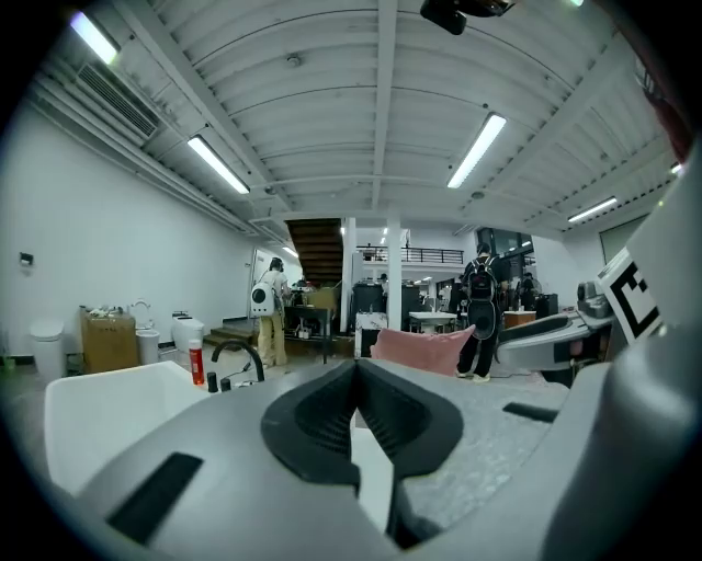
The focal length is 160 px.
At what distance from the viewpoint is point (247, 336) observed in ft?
9.202

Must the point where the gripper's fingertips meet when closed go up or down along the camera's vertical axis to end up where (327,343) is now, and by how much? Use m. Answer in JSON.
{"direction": "down", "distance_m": 1.093}

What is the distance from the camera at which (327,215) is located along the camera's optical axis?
323.0 cm

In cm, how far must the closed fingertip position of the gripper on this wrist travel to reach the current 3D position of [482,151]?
227.4

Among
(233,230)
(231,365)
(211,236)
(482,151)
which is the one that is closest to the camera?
(482,151)

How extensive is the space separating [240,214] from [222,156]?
192.5 cm

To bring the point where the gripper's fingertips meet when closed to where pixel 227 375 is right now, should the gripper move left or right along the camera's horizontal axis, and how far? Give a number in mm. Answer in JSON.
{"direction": "left", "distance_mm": 1595}

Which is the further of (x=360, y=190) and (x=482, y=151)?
(x=360, y=190)

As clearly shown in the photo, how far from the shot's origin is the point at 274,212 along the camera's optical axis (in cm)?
340.2

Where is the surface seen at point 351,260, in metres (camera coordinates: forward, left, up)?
(3.945, 0.053, 0.384)

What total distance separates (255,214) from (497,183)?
471.5 cm

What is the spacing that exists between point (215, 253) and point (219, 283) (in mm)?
684

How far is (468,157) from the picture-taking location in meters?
1.392

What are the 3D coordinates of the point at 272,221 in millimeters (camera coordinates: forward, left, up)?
(3814, 2039, 1369)

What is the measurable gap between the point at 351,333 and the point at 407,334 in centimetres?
234.4

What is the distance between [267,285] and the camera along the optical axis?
2031mm

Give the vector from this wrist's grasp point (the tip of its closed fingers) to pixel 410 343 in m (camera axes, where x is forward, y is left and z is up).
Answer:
(0.745, -0.308, -0.321)

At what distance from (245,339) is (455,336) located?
343.2cm

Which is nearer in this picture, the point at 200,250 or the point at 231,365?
the point at 231,365

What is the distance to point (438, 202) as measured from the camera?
9.534 ft

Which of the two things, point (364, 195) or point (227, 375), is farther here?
point (364, 195)

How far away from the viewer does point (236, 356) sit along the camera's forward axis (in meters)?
2.208

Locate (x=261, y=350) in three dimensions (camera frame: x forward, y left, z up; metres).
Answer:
(2.062, 1.308, -1.053)

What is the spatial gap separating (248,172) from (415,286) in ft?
11.766

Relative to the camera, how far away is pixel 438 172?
2.120 metres

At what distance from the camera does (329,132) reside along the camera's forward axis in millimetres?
1590

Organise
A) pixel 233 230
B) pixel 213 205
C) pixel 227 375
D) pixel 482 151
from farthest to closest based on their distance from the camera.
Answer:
1. pixel 233 230
2. pixel 213 205
3. pixel 227 375
4. pixel 482 151
